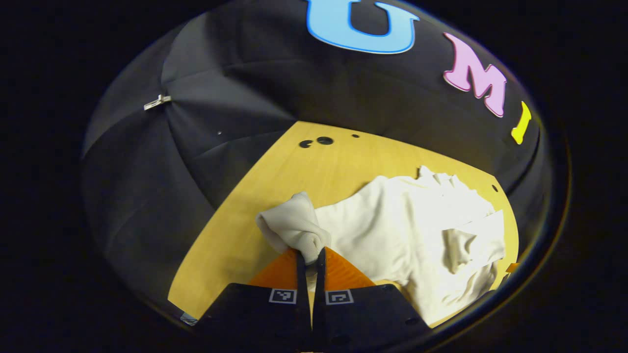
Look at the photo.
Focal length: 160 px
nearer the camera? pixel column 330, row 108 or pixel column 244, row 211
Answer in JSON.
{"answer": "pixel column 244, row 211"}
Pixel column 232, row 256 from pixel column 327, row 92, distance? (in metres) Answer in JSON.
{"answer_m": 0.537}
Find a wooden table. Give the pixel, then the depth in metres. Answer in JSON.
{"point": [314, 171], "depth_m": 0.379}
